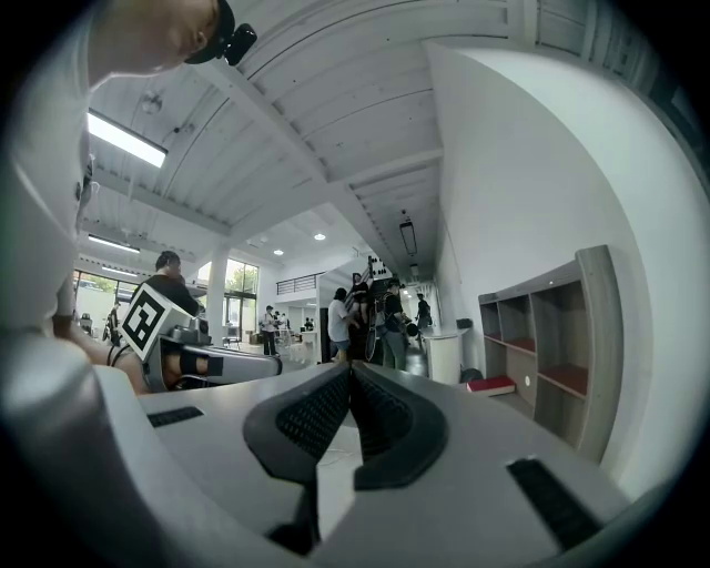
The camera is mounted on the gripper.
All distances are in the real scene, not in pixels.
The vector from pixel x=428, y=205 to pixel x=407, y=145 has a length of 4.2 ft.
From pixel x=445, y=183 to pixel x=336, y=148 it is 4.5 ft.
Relative to the camera, pixel x=413, y=223 is deeper than pixel x=445, y=183 by 4.3 ft.
When pixel x=407, y=145 and pixel x=344, y=255 are compared by distance to the camera, the closer is pixel x=407, y=145.
